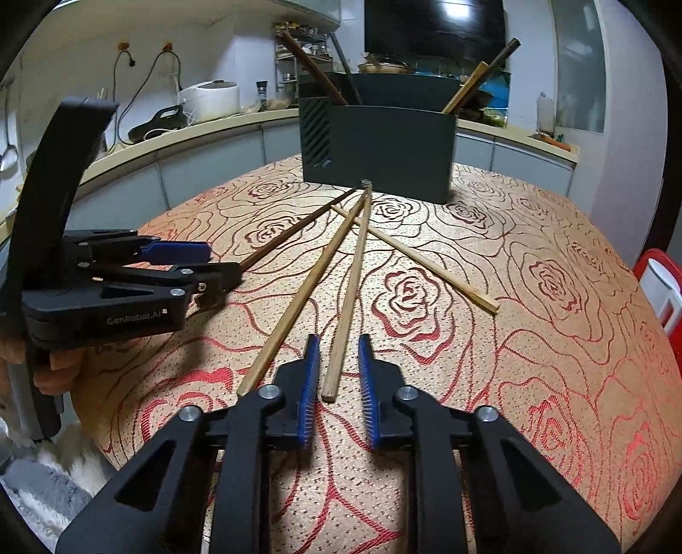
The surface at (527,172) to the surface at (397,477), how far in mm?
1189

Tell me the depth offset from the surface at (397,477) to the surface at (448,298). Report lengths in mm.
84

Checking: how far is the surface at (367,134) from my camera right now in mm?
286

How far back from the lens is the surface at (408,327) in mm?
144

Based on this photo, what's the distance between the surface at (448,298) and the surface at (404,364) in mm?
63

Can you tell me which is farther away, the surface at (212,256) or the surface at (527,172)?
surface at (527,172)

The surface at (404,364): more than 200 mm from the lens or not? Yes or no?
no

